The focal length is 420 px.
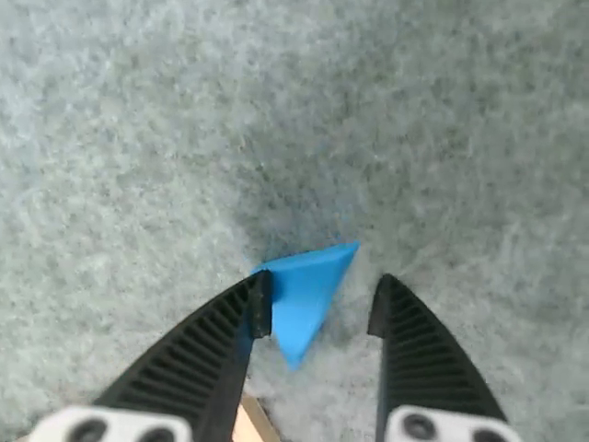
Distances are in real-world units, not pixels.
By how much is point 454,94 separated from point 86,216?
0.116 meters

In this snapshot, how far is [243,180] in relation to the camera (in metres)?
0.123

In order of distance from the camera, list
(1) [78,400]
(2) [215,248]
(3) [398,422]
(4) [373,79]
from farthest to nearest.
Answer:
1. (1) [78,400]
2. (2) [215,248]
3. (4) [373,79]
4. (3) [398,422]

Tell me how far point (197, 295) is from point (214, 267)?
0.012 meters

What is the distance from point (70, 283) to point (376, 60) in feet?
0.401

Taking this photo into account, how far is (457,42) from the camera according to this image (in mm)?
104

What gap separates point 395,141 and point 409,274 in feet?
0.130

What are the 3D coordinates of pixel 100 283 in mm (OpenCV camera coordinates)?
(-64, 23, 142)

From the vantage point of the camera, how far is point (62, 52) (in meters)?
0.122

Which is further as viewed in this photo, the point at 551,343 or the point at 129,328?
the point at 129,328

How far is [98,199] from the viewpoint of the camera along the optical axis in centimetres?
13.4

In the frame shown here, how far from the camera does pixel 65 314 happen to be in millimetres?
149

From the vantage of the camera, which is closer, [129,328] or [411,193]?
[411,193]

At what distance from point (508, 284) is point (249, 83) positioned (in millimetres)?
93

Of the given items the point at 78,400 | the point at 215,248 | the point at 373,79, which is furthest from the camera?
the point at 78,400

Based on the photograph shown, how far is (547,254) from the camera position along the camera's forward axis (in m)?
0.115

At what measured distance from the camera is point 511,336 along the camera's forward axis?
124mm

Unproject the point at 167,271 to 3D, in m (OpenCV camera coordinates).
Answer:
(-0.040, 0.018, 0.136)

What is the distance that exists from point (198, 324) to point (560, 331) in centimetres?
10.3

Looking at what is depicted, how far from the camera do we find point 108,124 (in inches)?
4.97

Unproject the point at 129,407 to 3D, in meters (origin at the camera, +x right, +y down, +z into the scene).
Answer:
(-0.029, 0.035, 0.077)

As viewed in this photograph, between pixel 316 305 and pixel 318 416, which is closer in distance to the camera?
pixel 316 305

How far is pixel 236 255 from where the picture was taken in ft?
0.428
